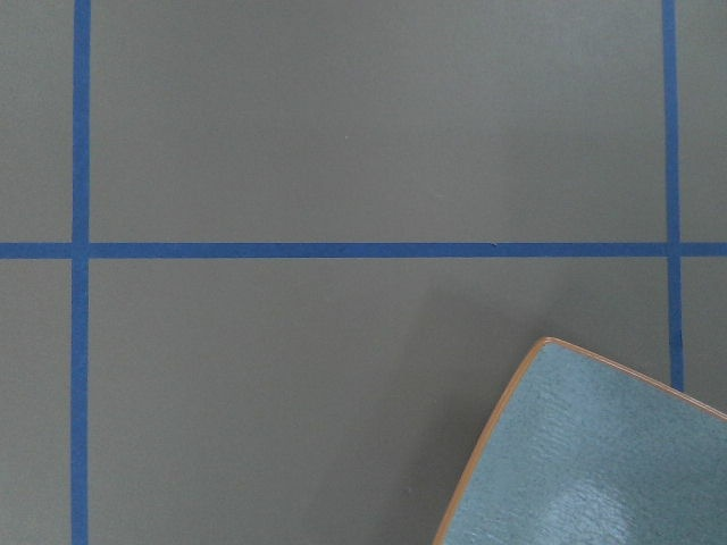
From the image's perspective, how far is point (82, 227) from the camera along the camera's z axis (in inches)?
13.08

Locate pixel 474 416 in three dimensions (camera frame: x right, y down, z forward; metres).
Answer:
(0.075, 0.097, 0.360)

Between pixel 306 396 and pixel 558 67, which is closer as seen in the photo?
pixel 306 396

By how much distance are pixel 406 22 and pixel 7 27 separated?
0.837ft

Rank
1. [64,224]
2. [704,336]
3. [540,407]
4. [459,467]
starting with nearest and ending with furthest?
[540,407], [64,224], [459,467], [704,336]

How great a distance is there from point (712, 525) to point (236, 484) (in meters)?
0.305

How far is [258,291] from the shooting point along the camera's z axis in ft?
1.132

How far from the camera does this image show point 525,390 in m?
0.301

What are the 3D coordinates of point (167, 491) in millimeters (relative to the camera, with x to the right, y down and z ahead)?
(-125, 138, 336)

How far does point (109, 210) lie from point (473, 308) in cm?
24.6

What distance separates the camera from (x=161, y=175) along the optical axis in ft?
1.111

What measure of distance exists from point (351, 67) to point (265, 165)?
0.290ft

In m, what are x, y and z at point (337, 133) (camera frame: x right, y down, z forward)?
(-0.017, -0.095, 0.353)

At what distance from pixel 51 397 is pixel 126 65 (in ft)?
0.708

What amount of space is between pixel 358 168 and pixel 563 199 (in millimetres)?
147

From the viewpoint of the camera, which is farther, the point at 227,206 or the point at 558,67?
the point at 558,67

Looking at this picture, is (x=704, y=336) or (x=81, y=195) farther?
(x=704, y=336)

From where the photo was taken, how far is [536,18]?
371mm

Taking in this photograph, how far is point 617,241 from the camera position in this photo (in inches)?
14.77

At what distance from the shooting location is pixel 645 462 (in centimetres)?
33.2

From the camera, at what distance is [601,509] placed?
0.333 m

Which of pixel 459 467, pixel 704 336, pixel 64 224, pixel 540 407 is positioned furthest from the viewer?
pixel 704 336

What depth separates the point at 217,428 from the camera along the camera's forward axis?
34.0 centimetres
